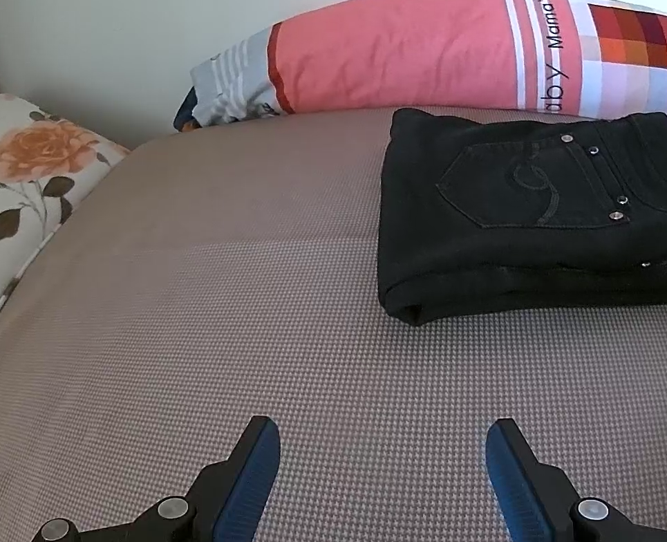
More than 0.1 meters between the camera and the point at (159, 525)? no
Give an estimate of the distance between the point at (68, 300) and the point at (219, 415). [m] Just the number. 0.221
In this image, is the point at (219, 415) over 0.15 meters away from the camera? yes
What's the straight distance from the point at (519, 126) over to the point at (27, 404) (m)? Just the number. 0.467
the point at (502, 50) vs the point at (519, 126), which is further away point at (502, 50)
Is the point at (27, 404) at less than 0.1 meters from the camera? no
Compute the depth of the point at (68, 300) in camera coordinates. [m] Just the number. 0.338
